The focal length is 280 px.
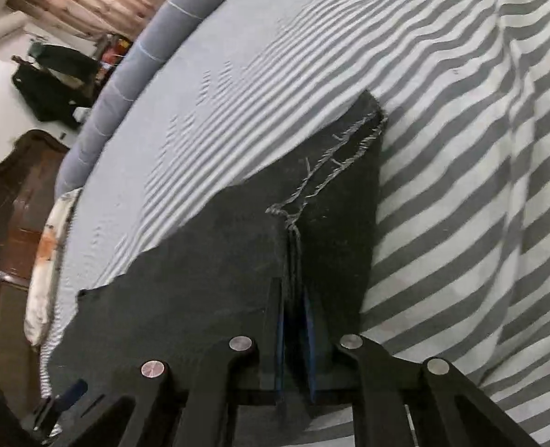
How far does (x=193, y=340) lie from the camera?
16.9cm

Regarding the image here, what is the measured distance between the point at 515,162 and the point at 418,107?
6.0cm

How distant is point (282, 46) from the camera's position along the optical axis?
0.252 meters

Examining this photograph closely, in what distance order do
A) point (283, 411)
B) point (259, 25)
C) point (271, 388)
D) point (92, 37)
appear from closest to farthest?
point (271, 388)
point (283, 411)
point (259, 25)
point (92, 37)

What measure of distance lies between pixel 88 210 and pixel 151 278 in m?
0.642

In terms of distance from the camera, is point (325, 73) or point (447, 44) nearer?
point (447, 44)

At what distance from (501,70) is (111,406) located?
7.82 inches

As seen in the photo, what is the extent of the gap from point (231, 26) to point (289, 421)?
0.584 metres

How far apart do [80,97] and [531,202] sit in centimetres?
279.5

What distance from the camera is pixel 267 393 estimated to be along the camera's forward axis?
62 mm

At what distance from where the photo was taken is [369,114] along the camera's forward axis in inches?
5.62

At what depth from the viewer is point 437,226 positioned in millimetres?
99

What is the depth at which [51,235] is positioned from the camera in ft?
2.853

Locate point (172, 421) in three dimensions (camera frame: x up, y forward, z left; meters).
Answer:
(-0.052, 0.058, 0.028)

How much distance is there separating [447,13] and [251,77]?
0.649 feet

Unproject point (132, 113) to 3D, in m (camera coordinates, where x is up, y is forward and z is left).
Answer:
(0.359, 0.808, 0.479)

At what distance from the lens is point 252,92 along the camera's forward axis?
249 mm

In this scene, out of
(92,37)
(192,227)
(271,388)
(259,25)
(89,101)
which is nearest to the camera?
(271,388)

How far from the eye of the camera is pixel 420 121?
120 millimetres

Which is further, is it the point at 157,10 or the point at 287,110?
the point at 157,10

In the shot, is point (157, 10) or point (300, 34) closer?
point (300, 34)

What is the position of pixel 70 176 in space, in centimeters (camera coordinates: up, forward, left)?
(21.2, 108.6, 98.1)

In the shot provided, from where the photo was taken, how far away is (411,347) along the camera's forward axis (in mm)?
90
